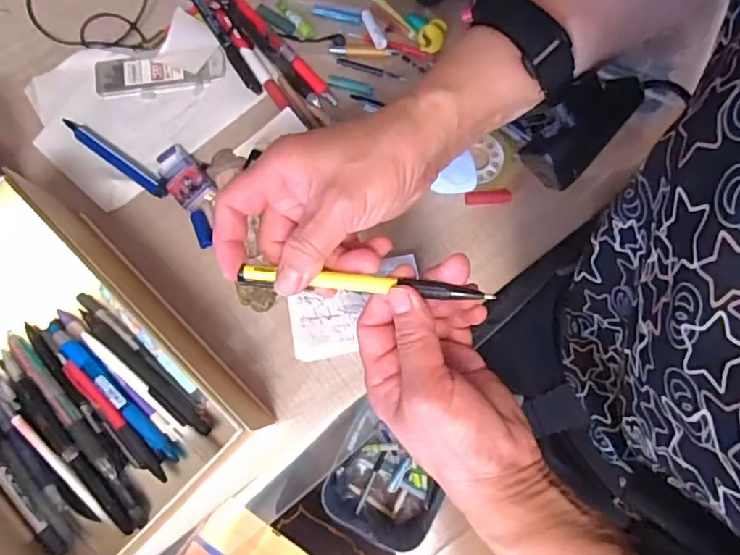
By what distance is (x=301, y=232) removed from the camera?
0.280 meters

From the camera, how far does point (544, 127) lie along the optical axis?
1.002 feet

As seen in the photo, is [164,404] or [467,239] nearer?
[164,404]

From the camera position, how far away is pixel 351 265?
0.967 ft

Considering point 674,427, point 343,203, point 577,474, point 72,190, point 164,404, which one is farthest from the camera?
point 577,474

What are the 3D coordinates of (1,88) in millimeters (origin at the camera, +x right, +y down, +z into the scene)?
(-326, -168, 490)

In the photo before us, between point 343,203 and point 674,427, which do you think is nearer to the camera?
point 674,427

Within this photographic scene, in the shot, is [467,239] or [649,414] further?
[467,239]

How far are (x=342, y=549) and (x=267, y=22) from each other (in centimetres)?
74.9

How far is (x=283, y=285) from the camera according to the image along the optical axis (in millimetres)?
289

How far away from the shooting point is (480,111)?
28.7 cm

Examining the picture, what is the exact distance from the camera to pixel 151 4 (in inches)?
20.05

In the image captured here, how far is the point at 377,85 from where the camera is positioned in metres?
0.491

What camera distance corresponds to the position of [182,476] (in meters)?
0.434

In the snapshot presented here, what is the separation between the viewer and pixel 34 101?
48.3cm

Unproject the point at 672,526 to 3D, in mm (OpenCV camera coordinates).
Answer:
(153, 126, 277)

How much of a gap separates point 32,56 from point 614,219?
0.507 metres

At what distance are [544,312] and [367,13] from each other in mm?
316

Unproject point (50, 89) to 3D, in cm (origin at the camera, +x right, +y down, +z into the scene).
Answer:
(-28.0, -16.5, 48.3)

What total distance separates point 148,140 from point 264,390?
9.47 inches

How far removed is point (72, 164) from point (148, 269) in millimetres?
112

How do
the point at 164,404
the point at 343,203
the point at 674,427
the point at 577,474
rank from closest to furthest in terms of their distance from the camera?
the point at 674,427
the point at 343,203
the point at 164,404
the point at 577,474

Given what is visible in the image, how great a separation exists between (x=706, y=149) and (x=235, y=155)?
0.372 metres
